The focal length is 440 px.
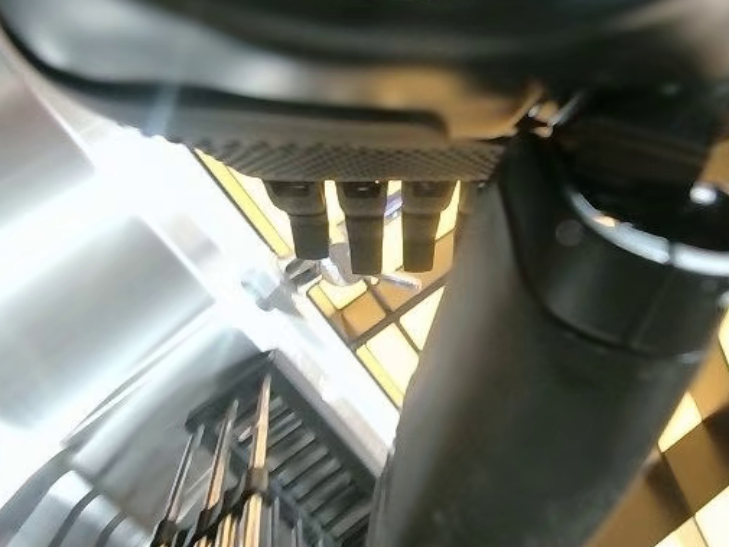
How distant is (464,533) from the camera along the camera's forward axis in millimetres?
70

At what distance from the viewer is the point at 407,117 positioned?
0.202 feet

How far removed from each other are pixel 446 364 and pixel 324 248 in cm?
10.6

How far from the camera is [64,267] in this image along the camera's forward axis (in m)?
0.376

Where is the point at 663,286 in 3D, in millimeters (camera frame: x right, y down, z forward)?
(33, 1, 45)

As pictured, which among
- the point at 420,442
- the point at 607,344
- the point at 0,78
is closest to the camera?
the point at 607,344

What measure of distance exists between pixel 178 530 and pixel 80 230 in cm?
24.6

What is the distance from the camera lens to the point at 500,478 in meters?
0.062

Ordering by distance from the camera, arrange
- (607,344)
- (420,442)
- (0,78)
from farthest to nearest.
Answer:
(0,78), (420,442), (607,344)

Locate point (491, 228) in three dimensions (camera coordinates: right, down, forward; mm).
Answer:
(17, -6, 56)

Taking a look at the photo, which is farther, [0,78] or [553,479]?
[0,78]

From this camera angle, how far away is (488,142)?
0.076 meters

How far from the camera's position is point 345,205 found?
0.464 ft

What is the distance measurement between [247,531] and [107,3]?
0.209 meters

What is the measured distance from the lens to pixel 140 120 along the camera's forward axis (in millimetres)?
68

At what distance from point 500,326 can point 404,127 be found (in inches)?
1.24

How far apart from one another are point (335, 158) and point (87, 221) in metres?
0.353

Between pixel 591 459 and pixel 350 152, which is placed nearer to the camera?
pixel 591 459

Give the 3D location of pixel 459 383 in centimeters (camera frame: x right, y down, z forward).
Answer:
(1.4, 1.6, 6.3)

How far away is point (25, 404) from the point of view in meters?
0.394

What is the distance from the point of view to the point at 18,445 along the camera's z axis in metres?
0.384

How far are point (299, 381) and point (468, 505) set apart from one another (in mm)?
341

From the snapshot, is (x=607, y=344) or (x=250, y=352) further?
(x=250, y=352)
